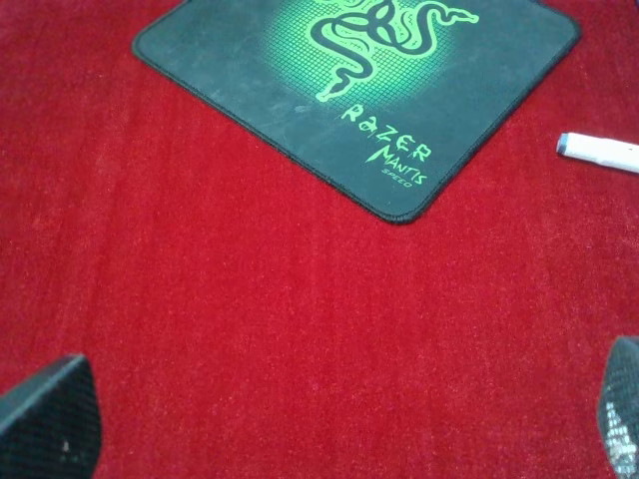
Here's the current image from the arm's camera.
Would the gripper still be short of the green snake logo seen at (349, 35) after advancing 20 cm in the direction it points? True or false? true
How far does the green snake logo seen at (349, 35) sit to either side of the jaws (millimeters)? right 19 mm
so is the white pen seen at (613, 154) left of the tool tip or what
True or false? false
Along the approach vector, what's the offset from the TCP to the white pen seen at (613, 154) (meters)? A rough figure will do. 0.30 m
